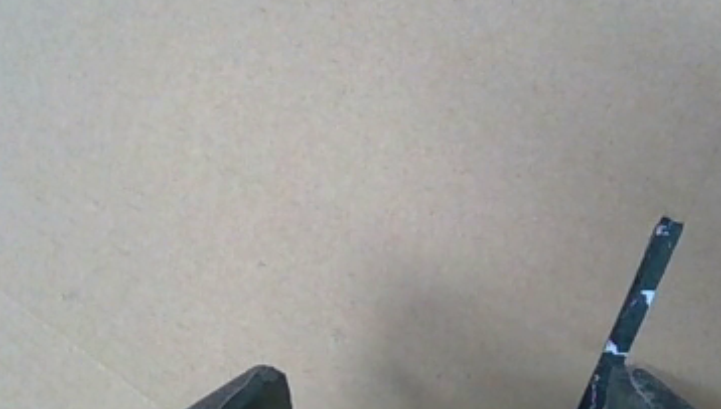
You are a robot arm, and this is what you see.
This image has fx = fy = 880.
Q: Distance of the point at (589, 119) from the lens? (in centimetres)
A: The camera is separated from the point at (589, 119) by 15.3 cm.
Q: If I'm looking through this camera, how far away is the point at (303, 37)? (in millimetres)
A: The depth of the point at (303, 37) is 190 mm.
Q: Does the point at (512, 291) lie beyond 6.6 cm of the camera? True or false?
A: true
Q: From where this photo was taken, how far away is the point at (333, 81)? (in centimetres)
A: The camera is separated from the point at (333, 81) by 18.5 cm.
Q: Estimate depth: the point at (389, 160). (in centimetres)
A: Looking through the camera, the point at (389, 160) is about 17.6 cm away.
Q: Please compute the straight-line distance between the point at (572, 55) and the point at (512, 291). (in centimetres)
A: The segment joining the point at (572, 55) and the point at (512, 291) has a length of 4.4 cm.
